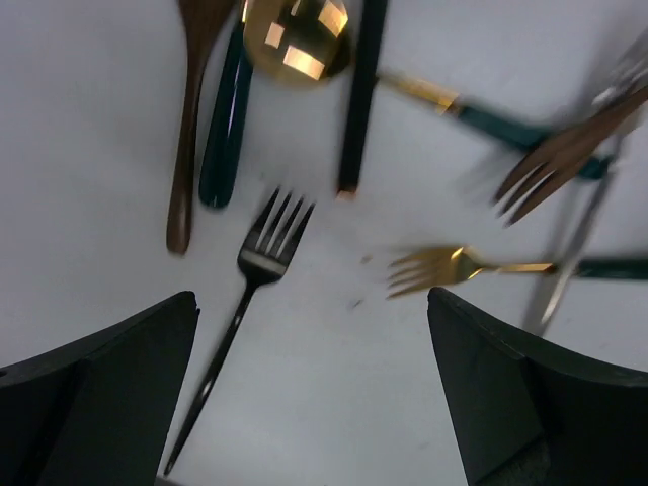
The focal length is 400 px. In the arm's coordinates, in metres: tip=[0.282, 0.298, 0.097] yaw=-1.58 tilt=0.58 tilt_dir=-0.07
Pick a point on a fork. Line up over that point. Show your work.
Fork: at (268, 248)
Spot straight below the gripper: (311, 242)
Offset right in the picture ≈ -0.024 m
Offset up in the picture ≈ -0.003 m
Picture right, in the arm's axes = (cos(yaw), sin(yaw)) = (cos(-1.58), sin(-1.58)) = (-0.009, -1.000)
Picture up, in the arm's axes = (-sin(yaw), cos(yaw)) = (1.000, -0.009)
Move = offset right × picture right + offset up × picture up = -0.024 × (-0.009, -1.000) + (-0.003) × (1.000, -0.009) = (-0.003, 0.024) m
Goal = tip + move = (0.282, 0.298) + (-0.003, 0.024) = (0.279, 0.322) m
Length of the move = √((-0.003)² + 0.024²) = 0.024 m
Lined up to begin with (within 0.02 m)? 0.024 ≥ 0.02, so no
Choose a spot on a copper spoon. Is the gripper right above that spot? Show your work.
Copper spoon: at (204, 15)
Spot straight below the gripper: (311, 242)
Offset right in the picture ≈ -0.044 m
Offset up in the picture ≈ 0.108 m
Picture right, in the arm's axes = (cos(yaw), sin(yaw)) = (cos(-1.58), sin(-1.58)) = (-0.009, -1.000)
Picture up, in the arm's axes = (-sin(yaw), cos(yaw)) = (1.000, -0.009)
Move = offset right × picture right + offset up × picture up = -0.044 × (-0.009, -1.000) + 0.108 × (1.000, -0.009) = (0.108, 0.043) m
Goal = tip + move = (0.282, 0.298) + (0.108, 0.043) = (0.390, 0.341) m
Length of the move = √(0.108² + 0.043²) = 0.116 m
Lined up (within 0.02 m)? 0.116 ≥ 0.02, so no
